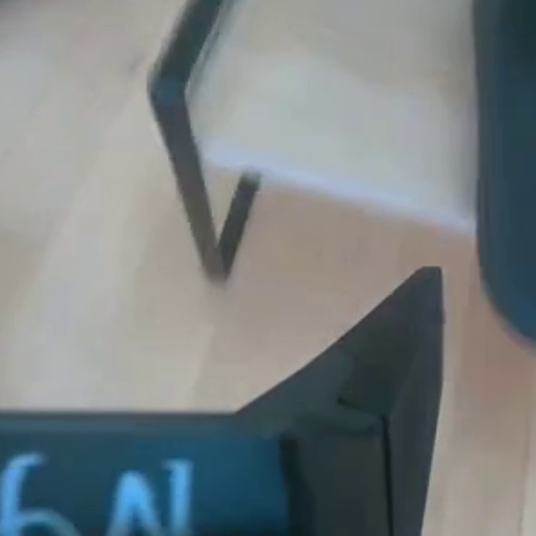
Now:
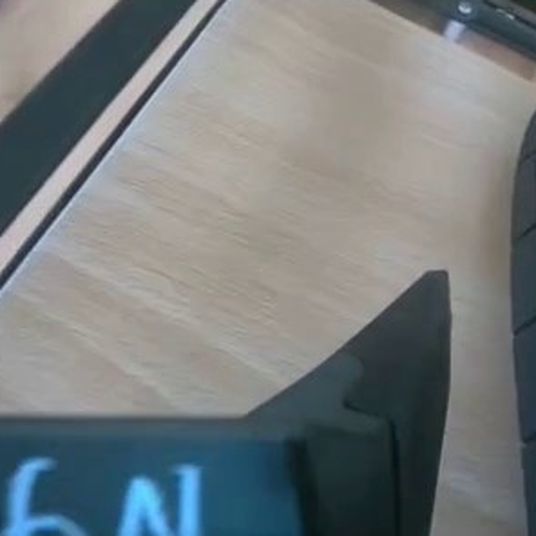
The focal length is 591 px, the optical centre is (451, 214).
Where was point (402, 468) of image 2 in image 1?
on the gripper
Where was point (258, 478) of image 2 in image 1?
on the gripper
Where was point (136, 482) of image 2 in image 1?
on the gripper
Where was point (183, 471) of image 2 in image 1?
on the gripper
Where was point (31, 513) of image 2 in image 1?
on the gripper
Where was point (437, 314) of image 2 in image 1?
on the gripper
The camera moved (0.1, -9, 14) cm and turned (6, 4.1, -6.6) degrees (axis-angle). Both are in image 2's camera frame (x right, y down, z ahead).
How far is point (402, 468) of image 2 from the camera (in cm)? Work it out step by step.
In image 1: it moves with the camera, so can't triangulate
Depth ≈ 7.1 cm
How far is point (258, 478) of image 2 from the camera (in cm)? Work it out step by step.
In image 1: it moves with the camera, so can't triangulate
Depth ≈ 3.5 cm
